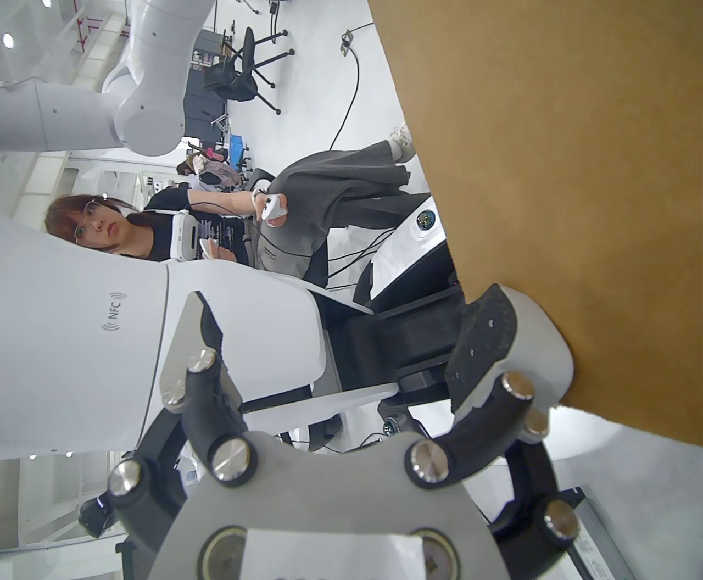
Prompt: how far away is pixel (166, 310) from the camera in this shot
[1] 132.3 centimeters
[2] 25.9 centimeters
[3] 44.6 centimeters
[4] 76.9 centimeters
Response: [2]

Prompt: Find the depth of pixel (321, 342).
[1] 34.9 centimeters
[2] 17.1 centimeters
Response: [1]

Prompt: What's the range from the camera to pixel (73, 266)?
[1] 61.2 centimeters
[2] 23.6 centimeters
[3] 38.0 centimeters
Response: [2]

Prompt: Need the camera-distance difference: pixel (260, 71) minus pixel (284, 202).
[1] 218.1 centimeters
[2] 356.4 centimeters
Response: [1]

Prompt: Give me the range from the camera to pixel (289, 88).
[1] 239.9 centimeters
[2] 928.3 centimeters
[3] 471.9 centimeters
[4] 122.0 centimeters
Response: [1]

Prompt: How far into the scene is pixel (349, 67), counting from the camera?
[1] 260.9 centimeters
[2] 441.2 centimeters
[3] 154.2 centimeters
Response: [3]

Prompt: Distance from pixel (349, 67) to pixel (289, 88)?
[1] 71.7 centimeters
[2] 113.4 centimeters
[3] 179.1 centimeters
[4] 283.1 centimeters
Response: [2]

